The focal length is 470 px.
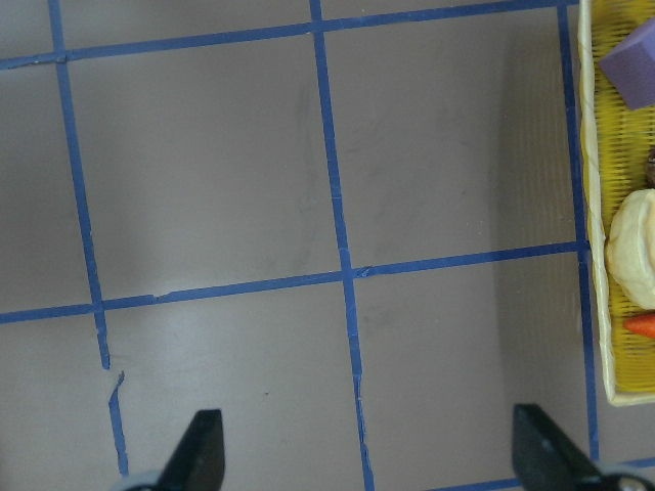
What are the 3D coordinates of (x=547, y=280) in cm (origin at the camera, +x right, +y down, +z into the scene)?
(21.5, 3.9, 47.7)

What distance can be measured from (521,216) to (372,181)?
153mm

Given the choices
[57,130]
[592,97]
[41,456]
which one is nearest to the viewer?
[592,97]

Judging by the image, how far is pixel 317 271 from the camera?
46.8 centimetres

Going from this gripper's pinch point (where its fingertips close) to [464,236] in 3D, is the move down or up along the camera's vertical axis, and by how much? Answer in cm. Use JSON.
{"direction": "up", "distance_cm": 6.6}

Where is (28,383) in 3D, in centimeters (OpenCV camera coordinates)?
(-30.4, 14.0, 46.7)

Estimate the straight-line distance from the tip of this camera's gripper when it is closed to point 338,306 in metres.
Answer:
0.312

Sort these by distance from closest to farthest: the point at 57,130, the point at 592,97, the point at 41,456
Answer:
the point at 592,97
the point at 57,130
the point at 41,456

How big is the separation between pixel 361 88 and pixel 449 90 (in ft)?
0.280

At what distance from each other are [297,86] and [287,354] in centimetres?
26.3

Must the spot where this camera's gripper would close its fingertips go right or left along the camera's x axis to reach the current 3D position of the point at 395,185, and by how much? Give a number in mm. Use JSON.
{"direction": "right", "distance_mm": 50}

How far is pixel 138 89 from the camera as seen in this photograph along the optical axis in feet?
1.459

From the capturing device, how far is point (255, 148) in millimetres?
455

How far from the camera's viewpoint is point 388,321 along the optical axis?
475 millimetres

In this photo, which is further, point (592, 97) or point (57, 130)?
point (57, 130)

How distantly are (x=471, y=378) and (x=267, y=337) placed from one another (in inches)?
8.34

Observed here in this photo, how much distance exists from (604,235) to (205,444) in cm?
39.8

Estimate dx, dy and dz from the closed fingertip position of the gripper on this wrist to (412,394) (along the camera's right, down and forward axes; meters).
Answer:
(0.070, 0.095, 0.323)

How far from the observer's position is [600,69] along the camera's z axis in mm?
450

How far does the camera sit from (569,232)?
0.473 meters

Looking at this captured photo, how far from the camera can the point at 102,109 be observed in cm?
44.5

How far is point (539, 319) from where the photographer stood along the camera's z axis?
0.481 meters

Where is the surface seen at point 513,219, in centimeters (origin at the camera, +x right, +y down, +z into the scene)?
(17.9, -2.3, 47.0)

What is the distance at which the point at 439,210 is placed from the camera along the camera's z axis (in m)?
0.467

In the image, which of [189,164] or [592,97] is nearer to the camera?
[592,97]

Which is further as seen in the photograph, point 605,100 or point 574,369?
point 574,369

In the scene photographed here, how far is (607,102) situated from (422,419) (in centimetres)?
36.1
